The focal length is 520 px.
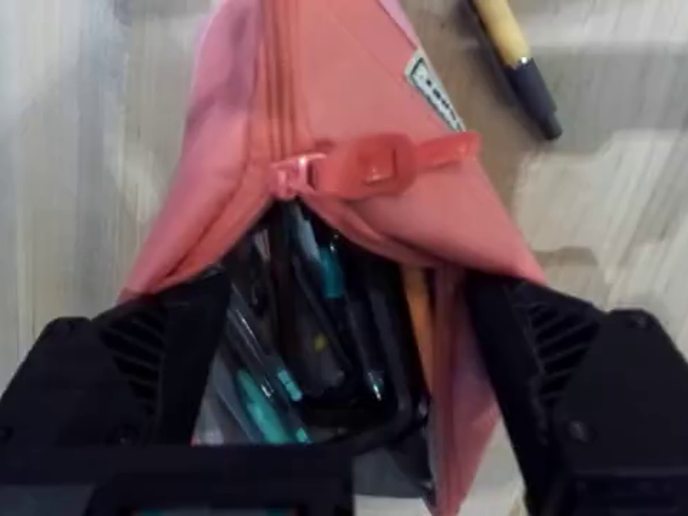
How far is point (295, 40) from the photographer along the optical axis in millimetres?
171

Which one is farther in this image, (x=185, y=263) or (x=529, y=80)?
(x=529, y=80)

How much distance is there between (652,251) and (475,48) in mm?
114

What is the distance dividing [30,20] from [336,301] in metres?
0.184

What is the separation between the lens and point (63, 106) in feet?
0.788

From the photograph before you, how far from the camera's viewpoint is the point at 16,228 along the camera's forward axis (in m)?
0.267

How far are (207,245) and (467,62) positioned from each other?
12.5 centimetres

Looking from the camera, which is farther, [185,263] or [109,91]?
[109,91]

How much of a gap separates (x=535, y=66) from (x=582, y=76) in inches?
0.81

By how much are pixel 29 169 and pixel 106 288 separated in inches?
2.69

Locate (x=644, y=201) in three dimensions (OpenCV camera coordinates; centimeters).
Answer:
(12.4, -2.3, 21.5)

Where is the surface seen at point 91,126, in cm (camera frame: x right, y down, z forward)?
(-11.7, -6.1, 24.1)

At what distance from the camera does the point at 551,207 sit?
22.2 centimetres

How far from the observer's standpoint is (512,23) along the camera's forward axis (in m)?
0.193

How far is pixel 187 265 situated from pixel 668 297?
201mm

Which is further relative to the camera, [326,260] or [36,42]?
[36,42]

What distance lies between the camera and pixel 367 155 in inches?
6.51

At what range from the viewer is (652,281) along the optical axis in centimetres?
22.6

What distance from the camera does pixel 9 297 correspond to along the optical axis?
283 mm

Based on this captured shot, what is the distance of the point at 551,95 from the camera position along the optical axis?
0.207m

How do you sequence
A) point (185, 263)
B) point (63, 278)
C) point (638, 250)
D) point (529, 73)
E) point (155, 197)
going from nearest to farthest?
point (185, 263)
point (529, 73)
point (638, 250)
point (155, 197)
point (63, 278)

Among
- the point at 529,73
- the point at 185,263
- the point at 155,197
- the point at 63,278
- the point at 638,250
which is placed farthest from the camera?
the point at 63,278

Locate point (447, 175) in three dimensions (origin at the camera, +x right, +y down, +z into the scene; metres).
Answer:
(0.034, -0.027, 0.169)
